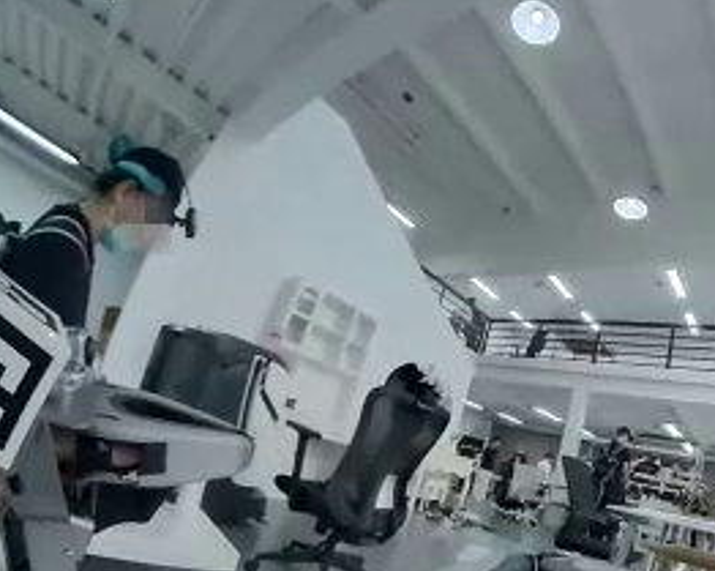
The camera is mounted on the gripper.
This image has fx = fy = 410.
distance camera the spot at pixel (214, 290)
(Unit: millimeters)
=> 3401 mm
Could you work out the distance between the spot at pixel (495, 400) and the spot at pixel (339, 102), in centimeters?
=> 579.4 cm
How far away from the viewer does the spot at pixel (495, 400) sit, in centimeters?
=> 695.9 cm
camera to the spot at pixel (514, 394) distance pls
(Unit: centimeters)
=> 665.9 cm
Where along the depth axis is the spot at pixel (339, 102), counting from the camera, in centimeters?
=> 695.6 cm
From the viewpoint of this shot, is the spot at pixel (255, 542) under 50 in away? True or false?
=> false
